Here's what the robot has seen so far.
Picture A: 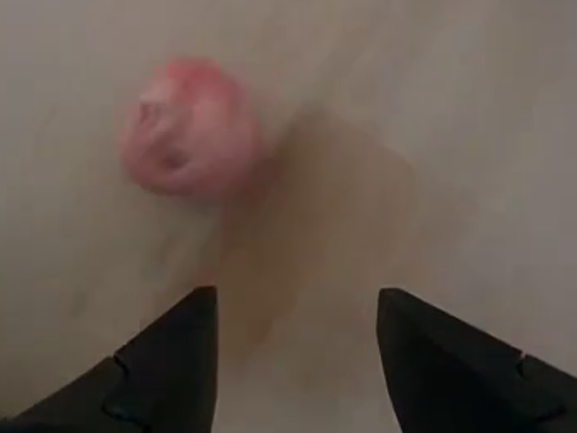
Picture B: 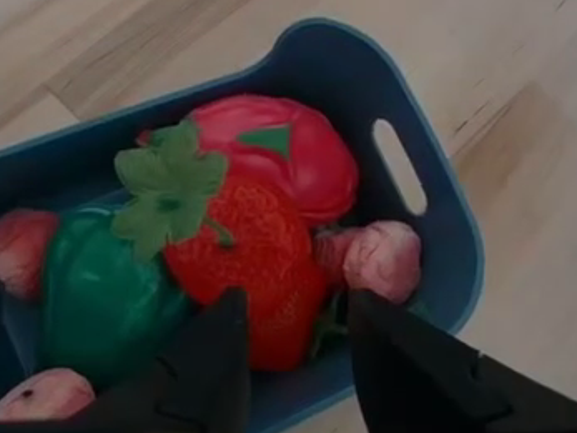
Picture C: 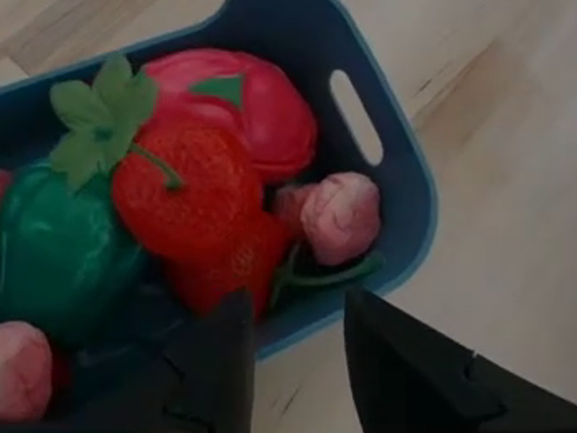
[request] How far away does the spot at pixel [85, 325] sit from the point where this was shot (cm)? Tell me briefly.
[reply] I'd say 15.6 cm.
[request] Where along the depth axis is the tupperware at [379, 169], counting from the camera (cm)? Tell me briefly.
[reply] Somewhere near 17.6 cm.
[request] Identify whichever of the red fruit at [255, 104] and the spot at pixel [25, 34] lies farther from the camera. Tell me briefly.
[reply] The more distant is the spot at pixel [25, 34].
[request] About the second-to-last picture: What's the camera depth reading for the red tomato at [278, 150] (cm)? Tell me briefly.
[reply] 16.2 cm from the camera.
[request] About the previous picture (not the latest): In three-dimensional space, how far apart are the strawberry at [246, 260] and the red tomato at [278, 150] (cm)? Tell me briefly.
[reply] About 3.6 cm, straight-line.
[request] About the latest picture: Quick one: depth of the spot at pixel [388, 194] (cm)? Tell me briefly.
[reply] 17.4 cm or so.
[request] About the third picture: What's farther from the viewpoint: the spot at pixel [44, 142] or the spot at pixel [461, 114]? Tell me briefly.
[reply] My answer is the spot at pixel [461, 114].
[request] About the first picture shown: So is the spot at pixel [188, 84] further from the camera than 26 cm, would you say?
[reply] no
